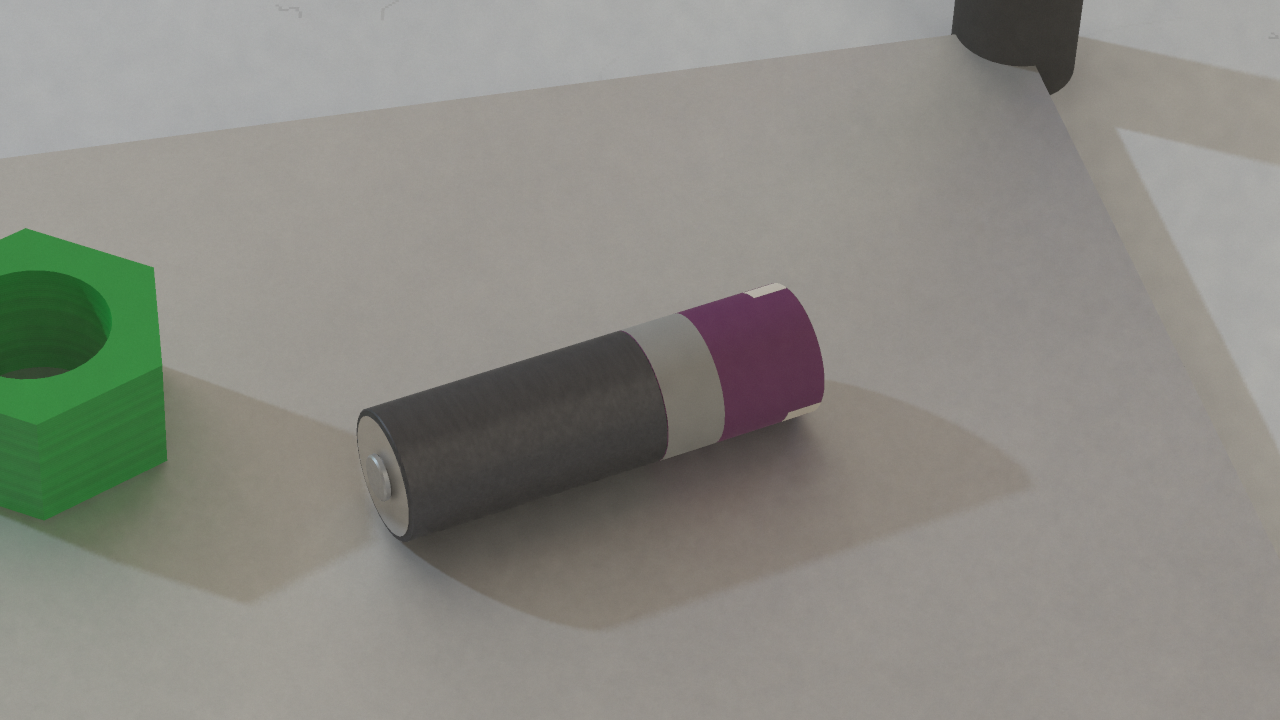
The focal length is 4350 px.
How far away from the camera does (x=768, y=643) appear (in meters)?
0.645

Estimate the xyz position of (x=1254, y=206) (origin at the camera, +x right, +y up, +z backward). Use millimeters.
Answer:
(104, 26, -734)

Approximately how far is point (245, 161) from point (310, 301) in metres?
0.036

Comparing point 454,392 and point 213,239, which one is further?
point 213,239

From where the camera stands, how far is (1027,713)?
637 mm

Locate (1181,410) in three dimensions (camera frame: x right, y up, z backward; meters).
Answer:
(0.085, -0.008, -0.686)

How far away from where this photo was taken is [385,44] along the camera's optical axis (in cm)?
75.8

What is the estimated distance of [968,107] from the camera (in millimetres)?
739

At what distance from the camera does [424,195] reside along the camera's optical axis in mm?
717

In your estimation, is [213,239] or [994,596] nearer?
[994,596]

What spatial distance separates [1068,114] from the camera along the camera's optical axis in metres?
0.750

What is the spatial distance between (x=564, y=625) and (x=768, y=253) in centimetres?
9.1

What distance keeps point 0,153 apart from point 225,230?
0.049m

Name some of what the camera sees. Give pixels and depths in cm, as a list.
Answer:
- battery (589, 411): 65.4 cm

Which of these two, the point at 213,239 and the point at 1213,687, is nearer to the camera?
the point at 1213,687

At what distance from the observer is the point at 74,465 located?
0.655 meters

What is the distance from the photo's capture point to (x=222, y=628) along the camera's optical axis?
0.644m

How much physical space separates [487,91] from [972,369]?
0.109 meters
